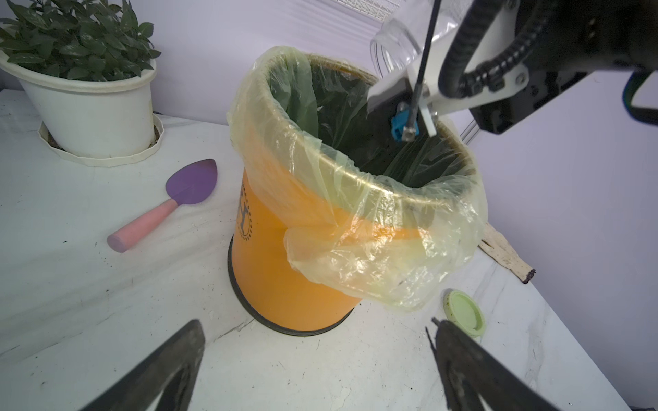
### Could the gripper sweep through the whole right half of the photo and hit the purple trowel?
No.

### Sweeping the yellow liner away from the purple trowel means moving it which way in the image, left or right?
Right.

### In the camera view, does sliding the yellow liner away from the potted plant mean moving it left or right?
Right.

### If they were matching objects, which would take up more pixels in this wrist-camera shot, the yellow liner or the potted plant?
The yellow liner.

